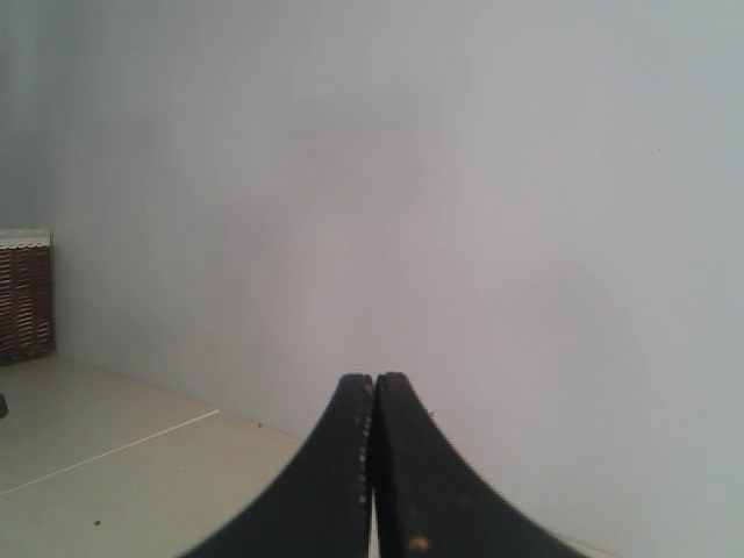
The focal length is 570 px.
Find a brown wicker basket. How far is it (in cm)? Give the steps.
Pixel: (24, 291)
Opposite edges: (27, 228), (27, 359)
Apparent size = 359 - 228 = 131 px
Actual size ≈ 31.9 cm
Depth = focal length · actual size / apparent size = 570 · 31.9 / 131 = 138.8 cm
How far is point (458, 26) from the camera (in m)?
0.77
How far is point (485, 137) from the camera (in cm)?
76.9
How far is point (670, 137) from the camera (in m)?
0.65
